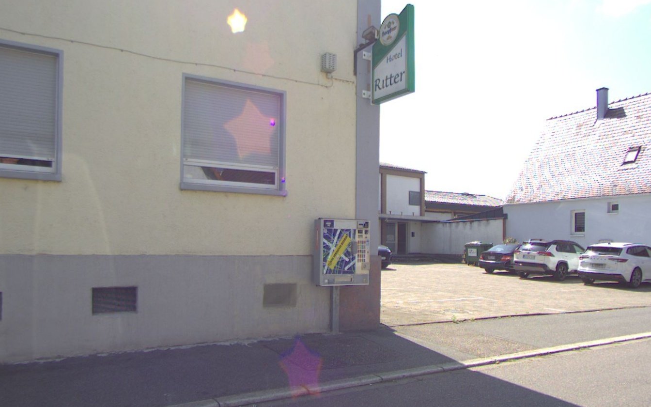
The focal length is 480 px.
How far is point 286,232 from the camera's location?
7603 millimetres

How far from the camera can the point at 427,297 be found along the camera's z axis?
12309 millimetres

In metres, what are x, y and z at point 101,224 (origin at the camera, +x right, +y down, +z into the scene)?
(-2.97, 0.27, 6.13)

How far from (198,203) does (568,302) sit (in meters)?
10.1

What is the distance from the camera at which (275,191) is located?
293 inches

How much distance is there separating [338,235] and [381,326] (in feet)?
6.16

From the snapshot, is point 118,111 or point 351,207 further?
point 351,207

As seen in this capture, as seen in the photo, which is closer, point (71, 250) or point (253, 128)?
point (71, 250)

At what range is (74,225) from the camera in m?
5.96

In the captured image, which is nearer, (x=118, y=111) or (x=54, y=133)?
(x=54, y=133)

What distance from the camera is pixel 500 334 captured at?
8.01 m

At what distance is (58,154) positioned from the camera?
5.88m

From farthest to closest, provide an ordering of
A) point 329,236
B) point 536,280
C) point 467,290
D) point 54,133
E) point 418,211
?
point 418,211, point 536,280, point 467,290, point 329,236, point 54,133

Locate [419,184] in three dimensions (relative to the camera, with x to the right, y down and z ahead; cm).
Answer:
(668, -123, 3492)

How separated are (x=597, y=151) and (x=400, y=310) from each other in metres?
21.0

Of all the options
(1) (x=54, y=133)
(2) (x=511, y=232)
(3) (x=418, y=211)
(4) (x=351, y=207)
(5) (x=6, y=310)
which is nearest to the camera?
(5) (x=6, y=310)

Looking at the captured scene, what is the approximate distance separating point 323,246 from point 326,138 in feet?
5.94

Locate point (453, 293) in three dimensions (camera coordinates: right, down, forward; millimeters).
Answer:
(3538, 2410, 13354)

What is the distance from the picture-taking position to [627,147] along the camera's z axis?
2466 cm

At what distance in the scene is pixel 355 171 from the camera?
8336mm

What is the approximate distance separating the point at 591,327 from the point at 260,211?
641 centimetres

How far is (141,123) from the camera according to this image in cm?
649

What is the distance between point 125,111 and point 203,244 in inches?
80.9
